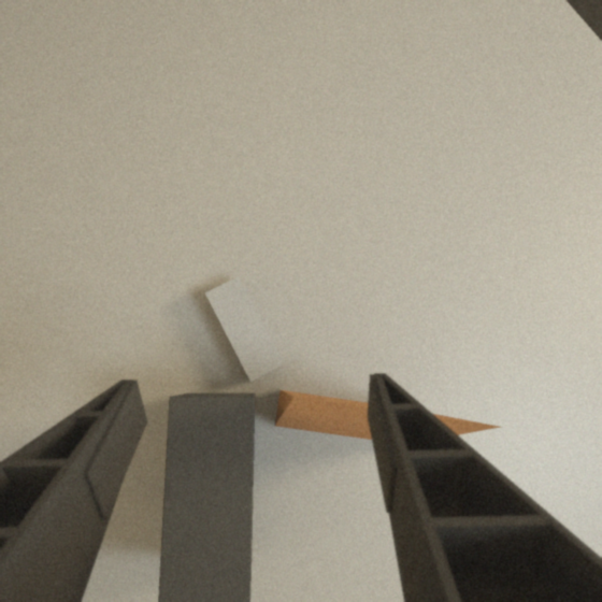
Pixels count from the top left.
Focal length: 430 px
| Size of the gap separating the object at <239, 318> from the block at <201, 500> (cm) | 0.7 cm |
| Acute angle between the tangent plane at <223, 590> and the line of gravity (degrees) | 90 degrees |
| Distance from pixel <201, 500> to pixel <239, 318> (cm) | 11.5 cm |
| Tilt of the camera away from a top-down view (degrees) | 12 degrees |
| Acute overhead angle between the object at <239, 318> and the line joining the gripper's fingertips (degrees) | 63 degrees |
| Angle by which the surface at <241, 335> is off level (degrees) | 0 degrees |
